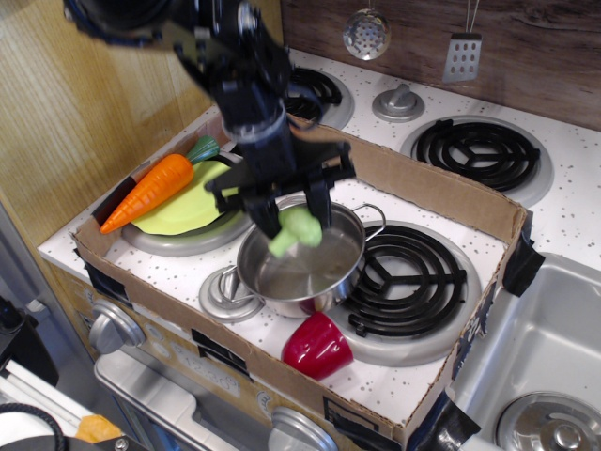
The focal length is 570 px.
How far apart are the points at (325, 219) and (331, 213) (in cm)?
0.6
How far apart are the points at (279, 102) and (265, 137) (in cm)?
2.7
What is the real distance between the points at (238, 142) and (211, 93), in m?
0.032
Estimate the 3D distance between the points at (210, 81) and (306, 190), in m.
0.102
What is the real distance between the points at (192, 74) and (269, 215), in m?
0.118
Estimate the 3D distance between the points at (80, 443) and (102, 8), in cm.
19.4
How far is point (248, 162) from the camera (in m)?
0.362
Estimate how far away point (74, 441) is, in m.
0.269
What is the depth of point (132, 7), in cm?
21.1
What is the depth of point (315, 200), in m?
0.390
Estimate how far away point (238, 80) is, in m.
0.315
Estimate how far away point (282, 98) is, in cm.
33.0
